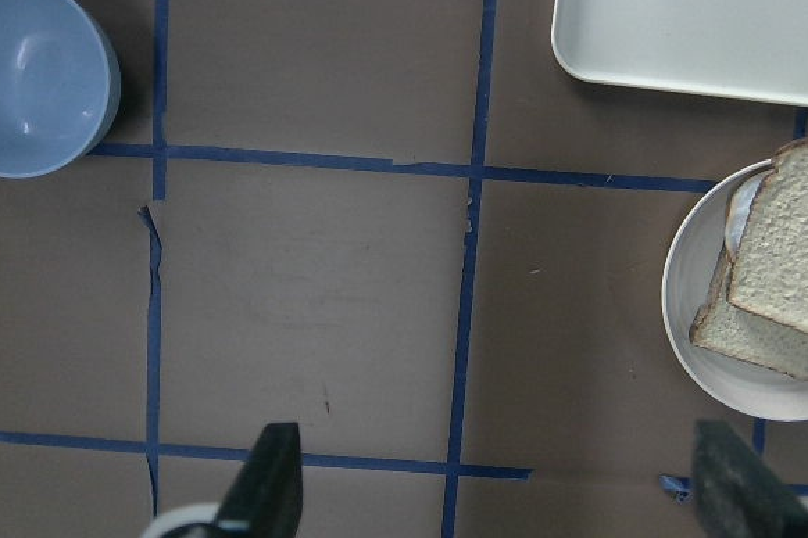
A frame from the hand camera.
[request] Are my finger tips less than 90 cm off from the plate at 762,393? Answer yes or no.
[reply] Yes
[request] Please report the left/right offset of the bread at 729,330 from the gripper.
[reply] Right by 20.2 cm
